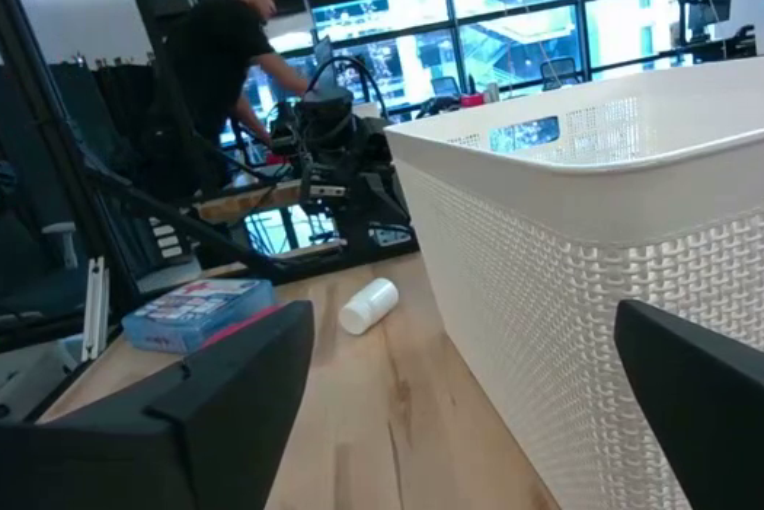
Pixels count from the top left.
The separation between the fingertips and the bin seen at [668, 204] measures 69 millimeters.
